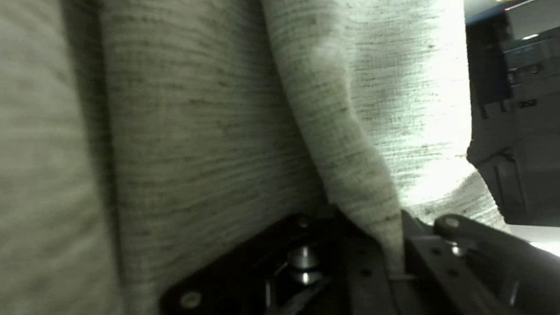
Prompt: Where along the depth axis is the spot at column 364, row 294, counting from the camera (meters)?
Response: The spot at column 364, row 294 appears at a camera distance of 0.079 meters.

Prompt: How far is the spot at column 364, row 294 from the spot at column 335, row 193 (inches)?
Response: The distance separating the spot at column 364, row 294 and the spot at column 335, row 193 is roughly 1.6 inches.

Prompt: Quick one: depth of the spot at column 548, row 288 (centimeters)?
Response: The range from the camera to the spot at column 548, row 288 is 9.3 centimeters.

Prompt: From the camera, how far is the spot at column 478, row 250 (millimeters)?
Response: The spot at column 478, row 250 lies at roughly 108 millimeters from the camera.

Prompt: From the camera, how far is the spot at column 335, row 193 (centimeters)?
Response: From where the picture was taken, the spot at column 335, row 193 is about 11.5 centimeters away.

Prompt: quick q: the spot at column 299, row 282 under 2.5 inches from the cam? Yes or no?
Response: No.

